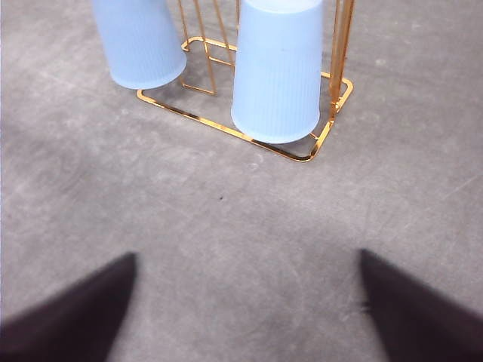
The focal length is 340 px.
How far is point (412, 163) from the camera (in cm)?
32.2
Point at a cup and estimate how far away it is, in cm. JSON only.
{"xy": [279, 54], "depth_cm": 24.1}
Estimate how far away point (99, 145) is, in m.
0.369
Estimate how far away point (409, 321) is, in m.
0.092
